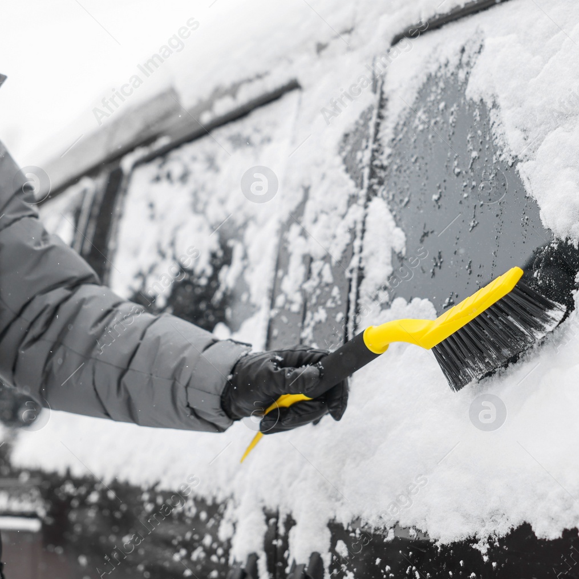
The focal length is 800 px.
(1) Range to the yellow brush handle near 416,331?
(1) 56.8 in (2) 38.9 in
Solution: (2) 38.9 in
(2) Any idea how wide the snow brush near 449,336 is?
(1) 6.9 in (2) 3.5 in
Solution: (2) 3.5 in
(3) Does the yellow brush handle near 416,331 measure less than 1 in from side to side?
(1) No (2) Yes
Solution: (1) No
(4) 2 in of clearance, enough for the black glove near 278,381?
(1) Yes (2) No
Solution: (2) No
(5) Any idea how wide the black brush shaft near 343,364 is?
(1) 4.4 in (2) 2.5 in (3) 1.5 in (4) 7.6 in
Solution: (3) 1.5 in
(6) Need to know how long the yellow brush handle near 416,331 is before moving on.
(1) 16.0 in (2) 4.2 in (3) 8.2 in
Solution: (1) 16.0 in
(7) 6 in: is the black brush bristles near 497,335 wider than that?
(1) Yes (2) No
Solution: (2) No
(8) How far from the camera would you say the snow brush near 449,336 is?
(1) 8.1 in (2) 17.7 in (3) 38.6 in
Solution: (3) 38.6 in
